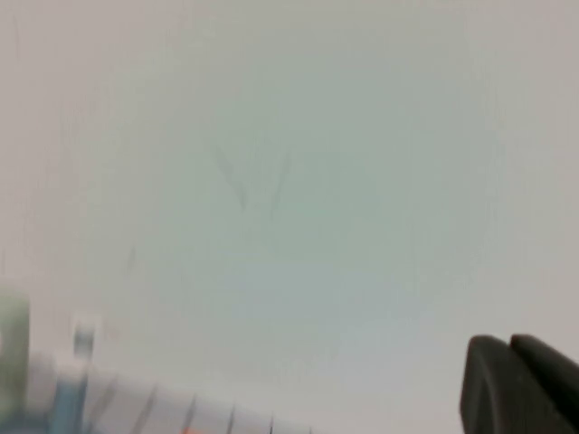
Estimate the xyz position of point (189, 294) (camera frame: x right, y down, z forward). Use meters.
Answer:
(-0.099, 0.076, 0.584)

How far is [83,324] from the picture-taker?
1.407 ft

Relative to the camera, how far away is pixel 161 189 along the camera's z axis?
561mm

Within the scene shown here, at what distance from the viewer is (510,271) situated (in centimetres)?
57.7

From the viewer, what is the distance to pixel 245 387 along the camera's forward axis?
0.604 m

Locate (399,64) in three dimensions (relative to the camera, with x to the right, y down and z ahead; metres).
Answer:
(0.113, -0.153, 0.529)

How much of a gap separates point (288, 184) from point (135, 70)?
0.611ft

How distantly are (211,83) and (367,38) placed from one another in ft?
0.512

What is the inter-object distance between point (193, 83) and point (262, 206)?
140 millimetres

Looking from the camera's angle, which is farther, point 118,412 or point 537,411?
point 118,412

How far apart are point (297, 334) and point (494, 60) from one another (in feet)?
1.118

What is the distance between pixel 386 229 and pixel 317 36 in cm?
20.4

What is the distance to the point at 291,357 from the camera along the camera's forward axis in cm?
59.8

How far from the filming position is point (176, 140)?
1.803 feet

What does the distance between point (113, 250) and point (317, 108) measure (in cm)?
25.8

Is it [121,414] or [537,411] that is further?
[121,414]

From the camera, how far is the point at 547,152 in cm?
54.9

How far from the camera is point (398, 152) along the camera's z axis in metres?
0.550

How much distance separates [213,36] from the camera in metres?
0.524

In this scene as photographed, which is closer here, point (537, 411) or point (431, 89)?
point (537, 411)

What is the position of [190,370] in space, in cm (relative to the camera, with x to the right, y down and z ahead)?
(-10.0, 16.1, 60.1)
